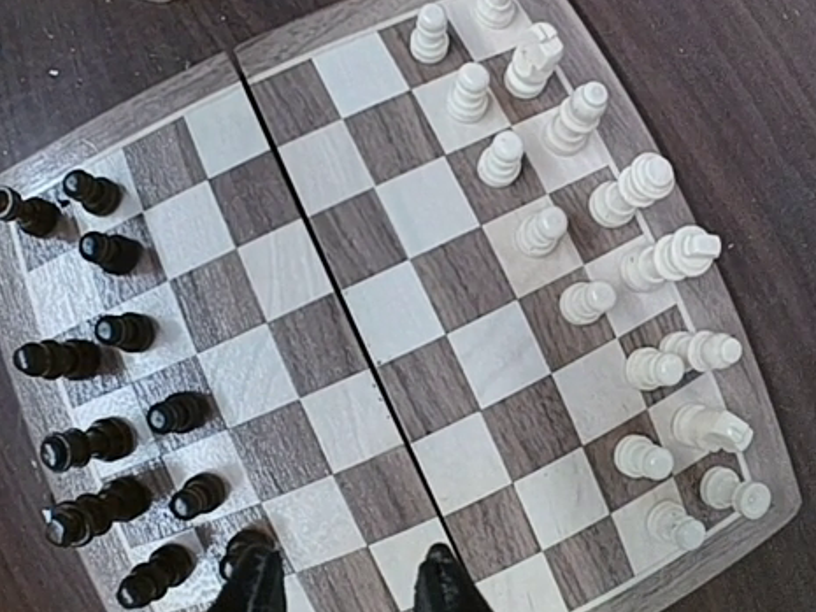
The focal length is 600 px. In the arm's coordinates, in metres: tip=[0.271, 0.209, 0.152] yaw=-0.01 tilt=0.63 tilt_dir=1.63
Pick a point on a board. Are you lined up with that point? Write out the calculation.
Board: pixel (397, 377)
Spot straight below the gripper: (365, 470)
Offset right in the image: about 0.013 m
Offset up in the image: about 0.034 m
Image right, in the arm's axes = (cos(yaw), sin(yaw)) = (cos(-0.01), sin(-0.01)) = (1.000, -0.010)
Image up, in the arm's axes = (-sin(yaw), cos(yaw)) = (0.010, 1.000)
Move = offset right * image right + offset up * image up = 0.013 * (1.000, -0.010) + 0.034 * (0.010, 1.000) = (0.013, 0.034) m
Goal = tip + move = (0.271, 0.209) + (0.013, 0.034) = (0.284, 0.243) m
Distance to move = sqrt(0.013^2 + 0.034^2) = 0.036 m
Lined up (within 0.02 m)? 0.036 >= 0.02, so no
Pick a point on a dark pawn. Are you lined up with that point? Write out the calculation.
Dark pawn: pixel (35, 216)
Spot straight below the gripper: (365, 470)
Offset right in the image: about -0.132 m
Offset up in the image: about 0.098 m
Image right, in the arm's axes = (cos(yaw), sin(yaw)) = (cos(-0.01), sin(-0.01)) = (1.000, -0.010)
Image up, in the arm's axes = (-sin(yaw), cos(yaw)) = (0.010, 1.000)
Move = offset right * image right + offset up * image up = -0.132 * (1.000, -0.010) + 0.098 * (0.010, 1.000) = (-0.131, 0.099) m
Goal = tip + move = (0.271, 0.209) + (-0.131, 0.099) = (0.140, 0.308) m
Distance to move = sqrt((-0.131)^2 + 0.099^2) = 0.164 m
Lined up (within 0.02 m)? 0.164 >= 0.02, so no
